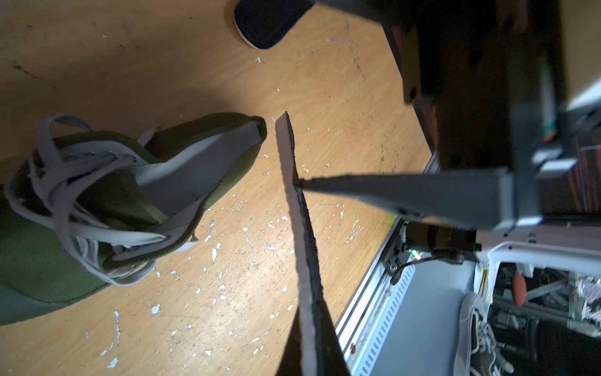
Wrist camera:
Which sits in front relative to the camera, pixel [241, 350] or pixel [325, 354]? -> pixel [325, 354]
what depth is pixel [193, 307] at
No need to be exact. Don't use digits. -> twenty-four centimetres
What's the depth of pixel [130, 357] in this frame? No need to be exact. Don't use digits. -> twenty-one centimetres
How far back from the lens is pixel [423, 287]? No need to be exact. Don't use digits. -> fifty-four centimetres
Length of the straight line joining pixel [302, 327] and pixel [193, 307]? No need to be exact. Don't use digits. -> twenty-three centimetres
